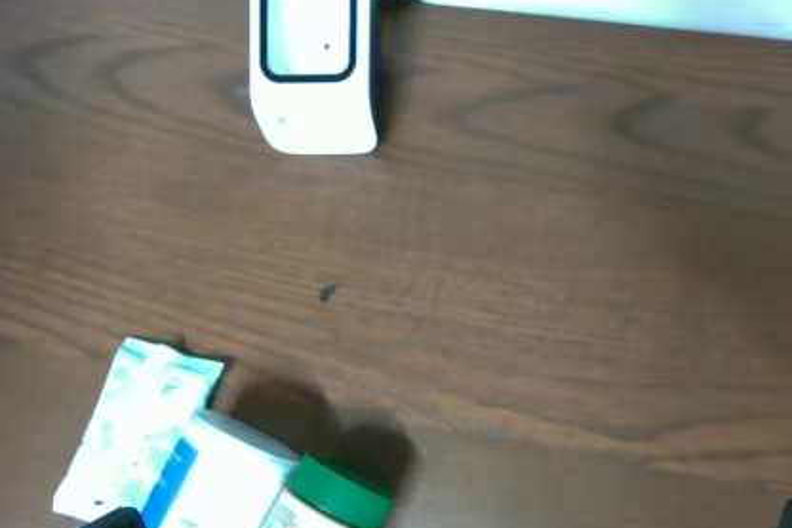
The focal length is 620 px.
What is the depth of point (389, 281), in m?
0.470
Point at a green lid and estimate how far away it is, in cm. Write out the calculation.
Position in the image: (336, 490)
Opposite edges: (294, 471), (387, 518)
Apparent size = √((387 - 294)² + (518 - 471)²) = 104 px
True size ≈ 6.5 cm
Depth = focal length · true size / apparent size = 620 · 6.5 / 104 = 38.8 cm
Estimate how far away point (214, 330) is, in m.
0.473
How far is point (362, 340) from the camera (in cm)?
46.0
